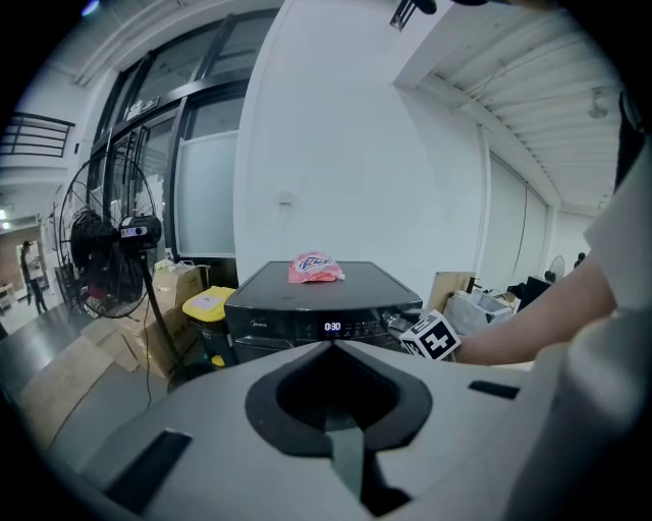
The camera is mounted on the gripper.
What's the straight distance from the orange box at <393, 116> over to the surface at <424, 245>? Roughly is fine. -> I can't find the orange box in this picture.
Check if the surface at <222, 236> is closer to camera than the lit display. True or false? -> False.
